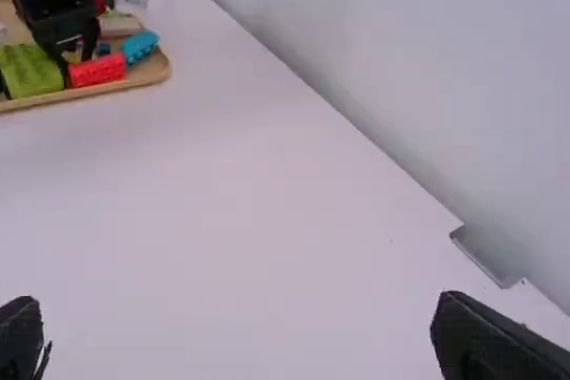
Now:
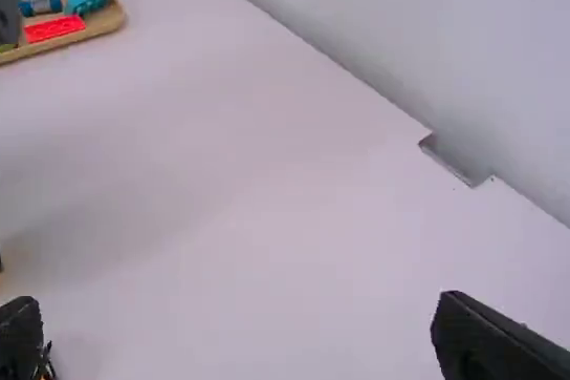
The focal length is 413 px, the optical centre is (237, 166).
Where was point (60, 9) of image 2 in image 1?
[107, 56]
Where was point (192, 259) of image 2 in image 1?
[219, 336]
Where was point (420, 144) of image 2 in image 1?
[451, 235]
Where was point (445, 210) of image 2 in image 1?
hidden
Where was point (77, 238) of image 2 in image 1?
[104, 299]
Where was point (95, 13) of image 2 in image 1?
[141, 63]
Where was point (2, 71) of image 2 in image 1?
[45, 111]
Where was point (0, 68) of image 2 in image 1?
[44, 108]
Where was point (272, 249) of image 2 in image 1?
[301, 334]
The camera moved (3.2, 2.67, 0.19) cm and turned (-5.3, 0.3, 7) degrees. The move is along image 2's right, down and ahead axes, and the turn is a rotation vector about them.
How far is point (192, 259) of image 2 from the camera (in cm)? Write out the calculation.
In image 1: (219, 336)
Lens distortion: small
With the camera's turn undone = (219, 336) rotated by (5.3, -0.3, -7) degrees = (235, 294)
Shift in x = 235 − 192 = 43 px
Pixels from centre = 235 − 237 = -2 px
Depth = (focal length × move right − pixels from centre × move ahead) / shift = (413 × 3.2 − (-2) × 0.19) / 43 = (1321.6 − (-0.38)) / 43 = 1321.98 / 43 = 30.7 cm
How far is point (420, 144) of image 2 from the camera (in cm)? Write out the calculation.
In image 1: (451, 235)
Lens distortion: small
With the camera's turn undone = (451, 235) rotated by (5.3, -0.3, -7) degrees = (451, 170)
Shift in x = 451 − 420 = 31 px
Pixels from centre = 451 − 237 = 214 px
Depth = (focal length × move right − pixels from centre × move ahead) / shift = (413 × 3.2 − 214 × 0.19) / 31 = (1321.6 − 40.66) / 31 = 1280.94 / 31 = 41.3 cm
